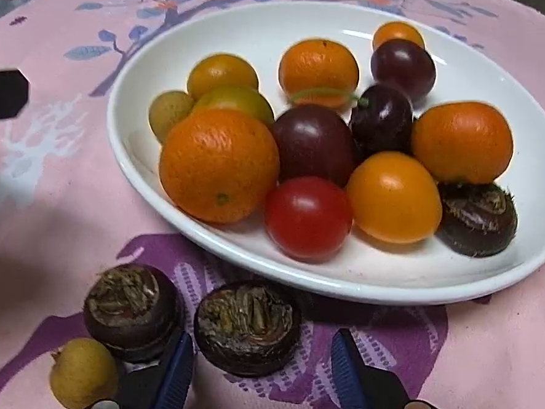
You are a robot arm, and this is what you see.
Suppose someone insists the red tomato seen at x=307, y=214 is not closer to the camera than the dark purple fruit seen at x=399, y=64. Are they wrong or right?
wrong
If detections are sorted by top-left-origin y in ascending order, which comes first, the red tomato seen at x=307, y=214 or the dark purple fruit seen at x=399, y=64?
the dark purple fruit
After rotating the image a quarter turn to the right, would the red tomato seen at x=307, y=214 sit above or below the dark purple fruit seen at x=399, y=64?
above
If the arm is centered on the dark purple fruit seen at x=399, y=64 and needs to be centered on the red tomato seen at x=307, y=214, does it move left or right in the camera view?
left
